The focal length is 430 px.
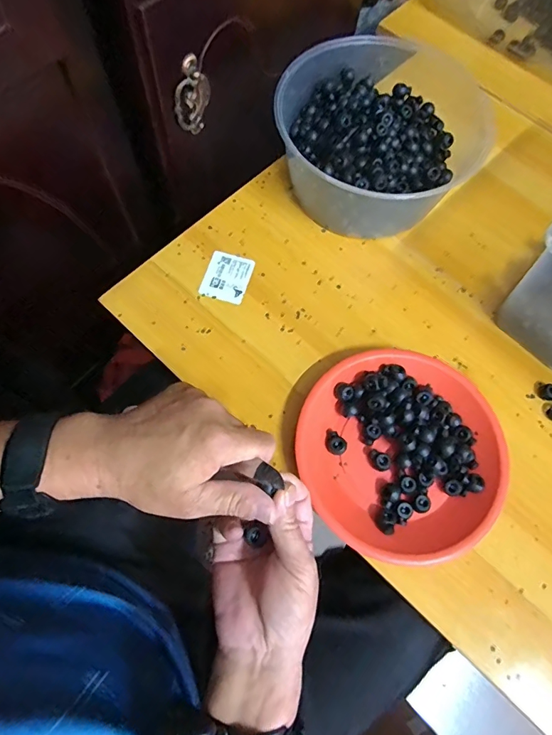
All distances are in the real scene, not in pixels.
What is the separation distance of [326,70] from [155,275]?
0.30 metres

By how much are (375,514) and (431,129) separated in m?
0.44

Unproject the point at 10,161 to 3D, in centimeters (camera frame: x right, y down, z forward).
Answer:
(-27.3, -21.2, 44.1)

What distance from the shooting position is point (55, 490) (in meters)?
0.29

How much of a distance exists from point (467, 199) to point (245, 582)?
1.648 feet

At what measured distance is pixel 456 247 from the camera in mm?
513

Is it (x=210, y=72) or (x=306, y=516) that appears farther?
(x=210, y=72)

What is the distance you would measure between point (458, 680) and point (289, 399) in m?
0.71

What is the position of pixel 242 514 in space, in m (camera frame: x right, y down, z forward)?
(-0.023, 0.102, 0.298)

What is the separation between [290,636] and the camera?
0.948 ft

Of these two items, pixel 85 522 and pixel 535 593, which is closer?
pixel 535 593

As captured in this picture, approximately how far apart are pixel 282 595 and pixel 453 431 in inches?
9.14

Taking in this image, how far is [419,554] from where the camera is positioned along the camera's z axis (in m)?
0.37

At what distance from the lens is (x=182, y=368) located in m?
0.45

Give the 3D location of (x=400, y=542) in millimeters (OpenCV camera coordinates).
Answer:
(110, 154, 380)

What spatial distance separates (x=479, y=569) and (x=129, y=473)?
323mm

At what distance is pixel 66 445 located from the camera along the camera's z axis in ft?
0.96

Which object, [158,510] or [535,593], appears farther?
[535,593]

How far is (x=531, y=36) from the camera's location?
61.9 cm

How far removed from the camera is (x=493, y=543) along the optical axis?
39.9cm

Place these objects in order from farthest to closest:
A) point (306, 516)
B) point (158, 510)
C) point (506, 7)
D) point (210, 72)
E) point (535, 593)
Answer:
point (506, 7) > point (210, 72) > point (535, 593) > point (306, 516) > point (158, 510)

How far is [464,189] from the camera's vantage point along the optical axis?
54.0 centimetres

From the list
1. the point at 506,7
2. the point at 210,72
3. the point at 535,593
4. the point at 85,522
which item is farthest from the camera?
the point at 506,7
